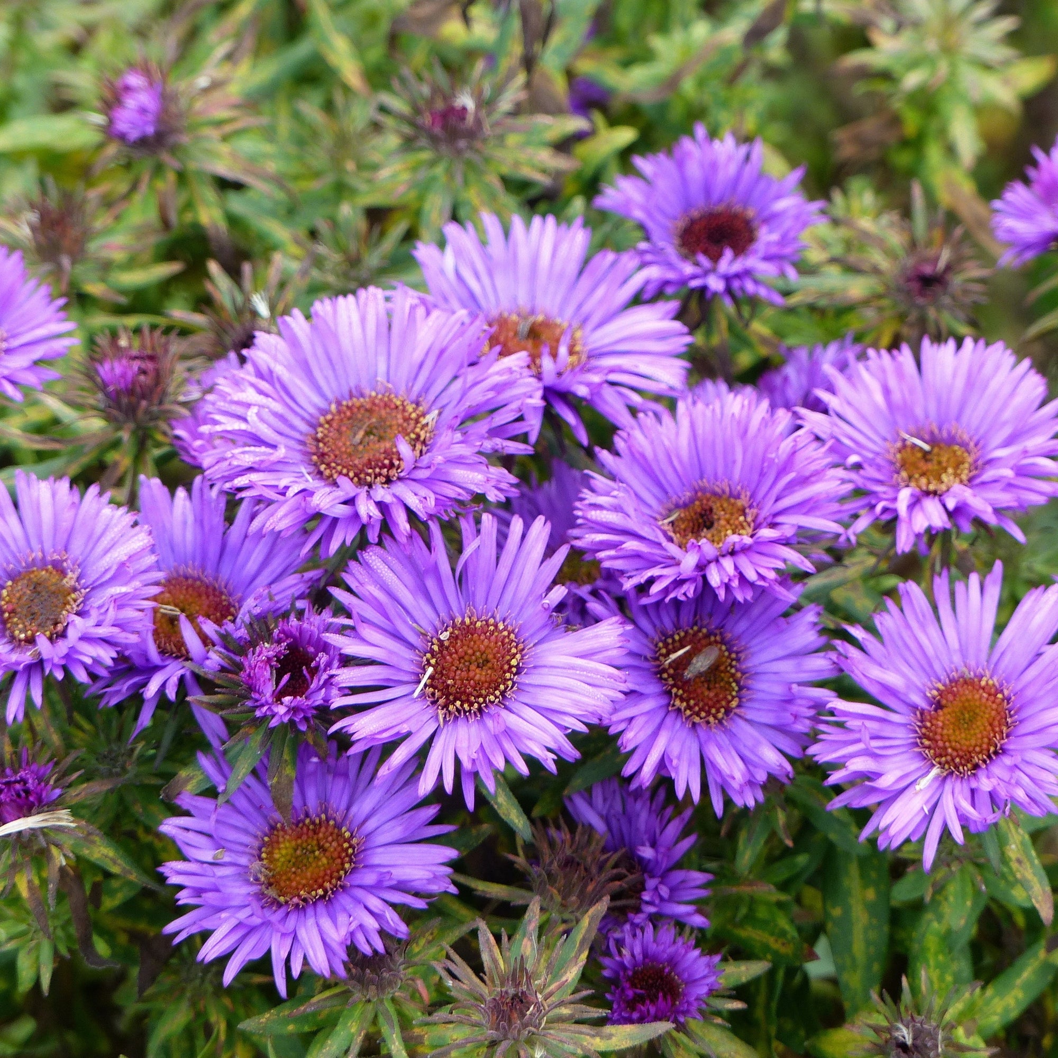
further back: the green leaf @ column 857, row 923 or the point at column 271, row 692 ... The green leaf @ column 857, row 923.
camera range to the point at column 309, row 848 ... 22 centimetres.
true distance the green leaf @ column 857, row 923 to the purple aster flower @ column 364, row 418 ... 10 centimetres.
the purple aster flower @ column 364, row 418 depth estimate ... 23 centimetres.
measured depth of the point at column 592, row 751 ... 24 centimetres.
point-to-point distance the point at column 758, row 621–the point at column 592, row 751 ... 3 centimetres.
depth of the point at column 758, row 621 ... 23 centimetres.
